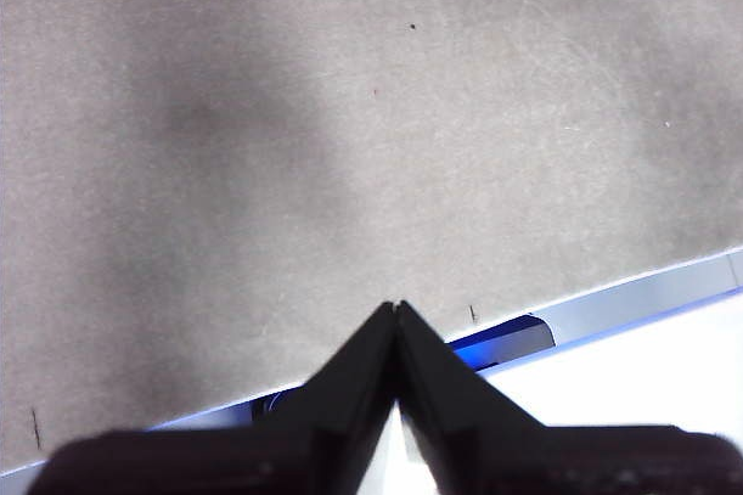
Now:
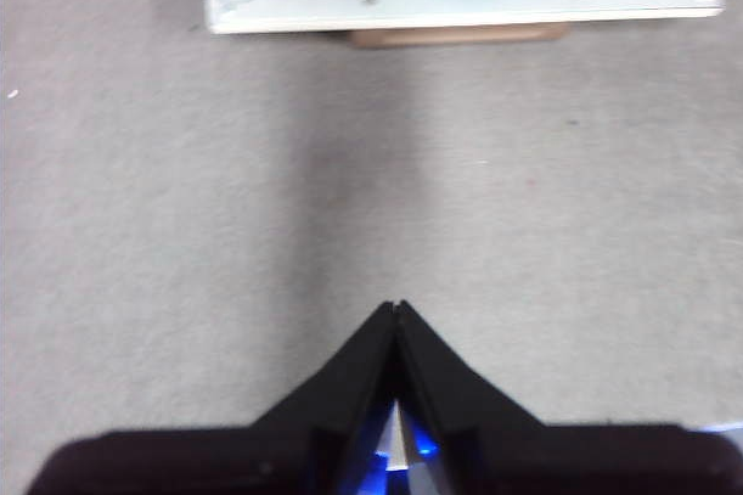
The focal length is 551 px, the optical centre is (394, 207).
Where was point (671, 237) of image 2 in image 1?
[514, 131]
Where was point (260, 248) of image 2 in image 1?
[88, 191]
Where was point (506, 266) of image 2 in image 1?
[361, 178]
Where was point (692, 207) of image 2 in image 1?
[530, 100]
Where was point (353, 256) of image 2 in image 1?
[197, 187]
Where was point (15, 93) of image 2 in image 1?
out of view
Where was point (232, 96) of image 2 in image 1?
[27, 24]
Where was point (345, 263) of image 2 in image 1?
[190, 195]
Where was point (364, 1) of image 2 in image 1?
out of view
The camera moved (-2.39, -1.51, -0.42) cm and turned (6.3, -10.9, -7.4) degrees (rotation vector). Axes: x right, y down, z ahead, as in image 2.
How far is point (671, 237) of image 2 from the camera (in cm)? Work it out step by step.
In image 1: (514, 131)
Lens distortion: small
Corrected for the turn = (514, 131) rotated by (-6.3, 10.9, 7.4) degrees = (634, 213)
Disparity in x = 634 - 671 = -37 px
Pixels from centre = 634 - 394 = 240 px
Depth = (focal length · move right - pixels from centre · move ahead) / disparity = (551 · (-2.39) - 240 · (-0.42)) / (-37) = (-1316.89 - (-100.8)) / (-37) = -1216.09 / (-37) = 32.9 cm
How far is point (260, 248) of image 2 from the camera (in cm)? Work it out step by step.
In image 1: (88, 191)
Lens distortion: small
Corrected for the turn = (88, 191) rotated by (-6.3, 10.9, 7.4) degrees = (214, 221)
Disparity in x = 214 - 260 = -46 px
Pixels from centre = 214 - 394 = -180 px
Depth = (focal length · move right - pixels from centre · move ahead) / disparity = (551 · (-2.39) - (-180) · (-0.42)) / (-46) = (-1316.89 - 75.6) / (-46) = -1392.49 / (-46) = 30.3 cm
